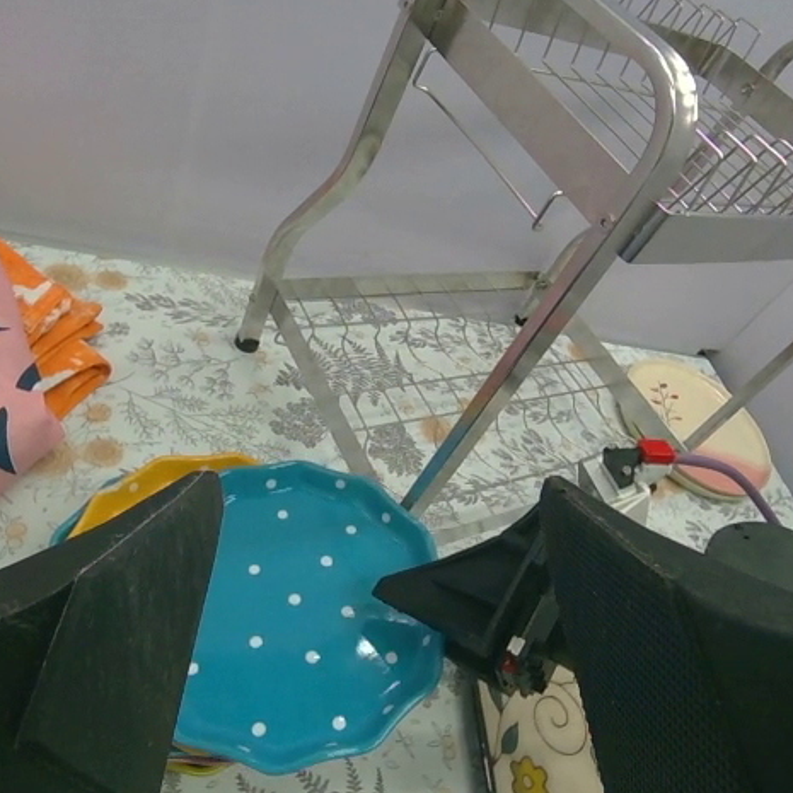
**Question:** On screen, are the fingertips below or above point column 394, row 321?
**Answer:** Below

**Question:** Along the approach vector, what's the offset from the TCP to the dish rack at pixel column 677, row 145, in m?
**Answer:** 0.171 m

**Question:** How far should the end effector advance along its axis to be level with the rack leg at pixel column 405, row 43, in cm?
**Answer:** 33.4 cm

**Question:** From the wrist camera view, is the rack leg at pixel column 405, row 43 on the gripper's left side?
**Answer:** No

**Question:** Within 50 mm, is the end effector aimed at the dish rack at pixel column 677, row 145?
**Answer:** No

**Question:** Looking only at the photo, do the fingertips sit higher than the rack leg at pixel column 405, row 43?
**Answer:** No

